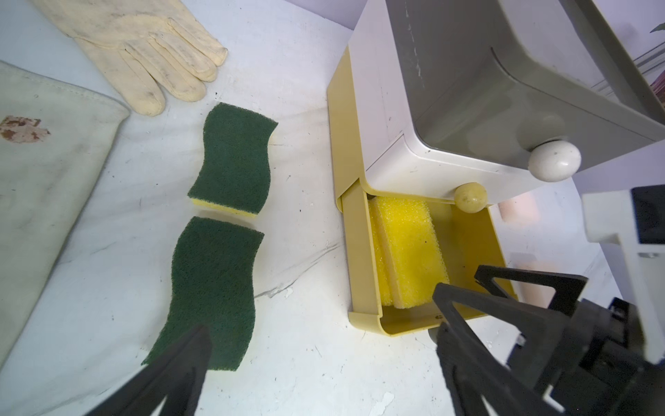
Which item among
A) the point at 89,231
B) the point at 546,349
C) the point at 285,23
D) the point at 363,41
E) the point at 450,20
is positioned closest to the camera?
the point at 546,349

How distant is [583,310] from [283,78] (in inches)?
14.73

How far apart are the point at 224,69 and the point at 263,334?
302mm

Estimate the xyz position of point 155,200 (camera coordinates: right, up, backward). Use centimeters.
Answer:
(-16.6, 0.4, -22.7)

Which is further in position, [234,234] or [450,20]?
[234,234]

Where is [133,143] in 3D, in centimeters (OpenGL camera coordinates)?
(-19.5, 5.7, -23.6)

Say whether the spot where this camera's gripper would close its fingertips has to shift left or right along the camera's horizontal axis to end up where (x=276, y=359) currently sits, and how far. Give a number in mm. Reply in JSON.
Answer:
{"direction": "left", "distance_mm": 47}

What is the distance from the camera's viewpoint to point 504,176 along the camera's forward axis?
0.730 ft

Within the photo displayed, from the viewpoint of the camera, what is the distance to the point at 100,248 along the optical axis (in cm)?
19.9

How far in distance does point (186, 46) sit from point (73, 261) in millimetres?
245

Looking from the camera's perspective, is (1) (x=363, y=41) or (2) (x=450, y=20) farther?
(1) (x=363, y=41)

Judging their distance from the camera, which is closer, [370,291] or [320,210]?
[370,291]

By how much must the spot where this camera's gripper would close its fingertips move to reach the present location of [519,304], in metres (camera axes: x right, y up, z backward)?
(0.123, -0.010, -0.055)

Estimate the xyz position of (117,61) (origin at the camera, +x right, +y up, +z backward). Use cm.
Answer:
(-22.4, 14.3, -24.9)

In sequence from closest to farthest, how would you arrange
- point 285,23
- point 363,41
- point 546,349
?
point 546,349, point 363,41, point 285,23

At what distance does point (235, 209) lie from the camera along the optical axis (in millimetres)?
237

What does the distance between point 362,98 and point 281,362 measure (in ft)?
0.851

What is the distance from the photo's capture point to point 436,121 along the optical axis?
0.157m

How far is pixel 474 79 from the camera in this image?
0.133m

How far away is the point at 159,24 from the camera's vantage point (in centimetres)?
28.4

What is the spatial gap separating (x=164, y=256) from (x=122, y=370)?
83mm

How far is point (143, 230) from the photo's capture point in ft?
0.707

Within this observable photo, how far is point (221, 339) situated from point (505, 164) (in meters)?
0.276

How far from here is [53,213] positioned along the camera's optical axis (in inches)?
7.38

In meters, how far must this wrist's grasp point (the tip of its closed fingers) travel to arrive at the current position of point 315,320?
0.163

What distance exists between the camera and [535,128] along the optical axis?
0.158m

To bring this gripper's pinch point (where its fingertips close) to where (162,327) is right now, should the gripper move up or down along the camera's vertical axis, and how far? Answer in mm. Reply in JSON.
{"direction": "down", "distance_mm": 39}
